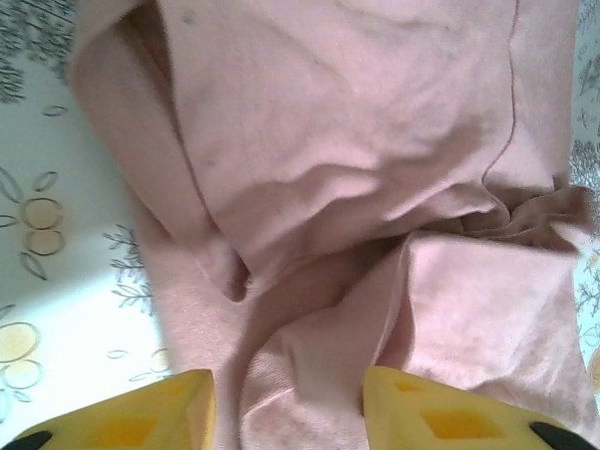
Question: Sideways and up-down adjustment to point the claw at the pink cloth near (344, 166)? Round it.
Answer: 2 centimeters right, then 3 centimeters up

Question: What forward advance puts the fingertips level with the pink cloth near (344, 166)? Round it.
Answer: 8 centimeters

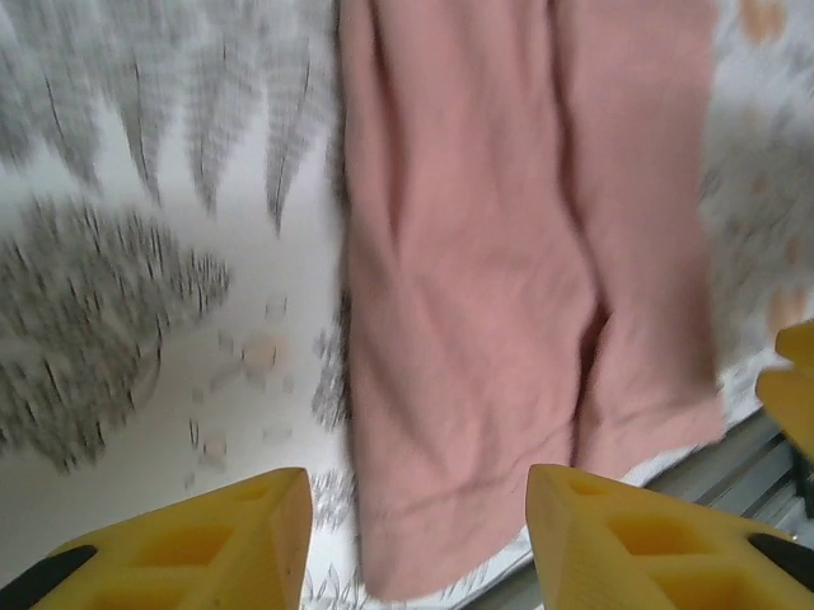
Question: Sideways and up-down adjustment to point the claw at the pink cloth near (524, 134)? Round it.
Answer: 4 centimeters right, then 5 centimeters up

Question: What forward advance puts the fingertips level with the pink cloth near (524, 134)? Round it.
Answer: 14 centimeters

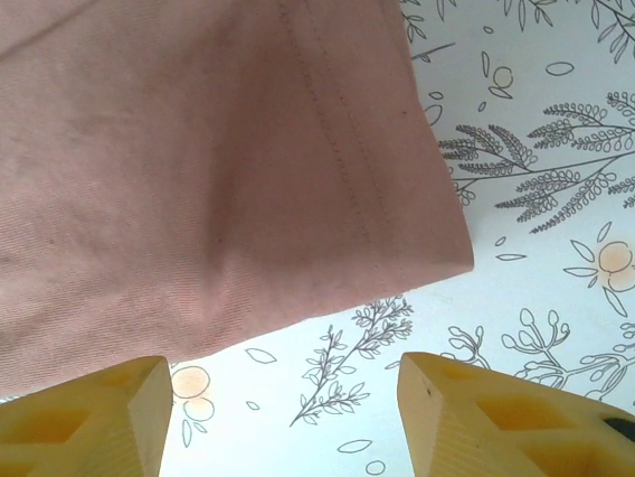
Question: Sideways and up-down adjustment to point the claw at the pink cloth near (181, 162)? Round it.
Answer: 3 centimeters left, then 3 centimeters up

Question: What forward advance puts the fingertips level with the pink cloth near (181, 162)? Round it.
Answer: 5 centimeters

